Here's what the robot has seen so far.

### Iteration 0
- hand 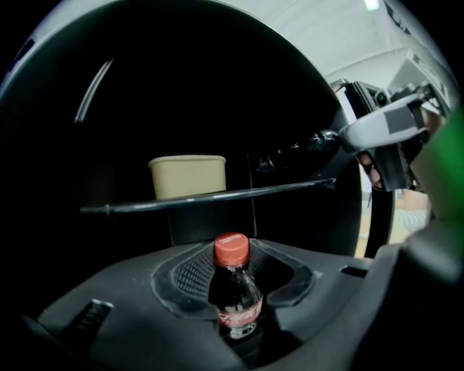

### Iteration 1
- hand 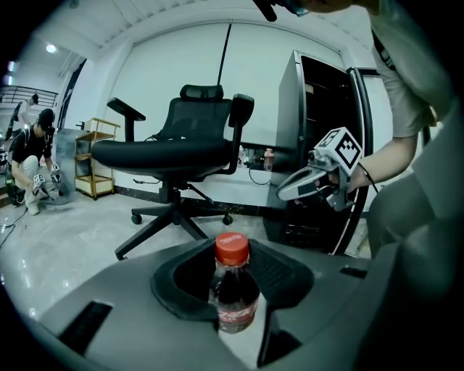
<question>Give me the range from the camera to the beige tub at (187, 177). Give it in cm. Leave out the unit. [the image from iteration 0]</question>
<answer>13.3</answer>
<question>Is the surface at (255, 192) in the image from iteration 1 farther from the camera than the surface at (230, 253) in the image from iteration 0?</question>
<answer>Yes.</answer>
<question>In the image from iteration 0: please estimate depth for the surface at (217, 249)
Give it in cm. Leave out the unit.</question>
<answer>8.7</answer>
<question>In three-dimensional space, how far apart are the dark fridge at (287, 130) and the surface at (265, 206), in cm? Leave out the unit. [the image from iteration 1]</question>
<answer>59.7</answer>
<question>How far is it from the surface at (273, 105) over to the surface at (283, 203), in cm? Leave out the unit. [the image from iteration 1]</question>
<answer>98.3</answer>
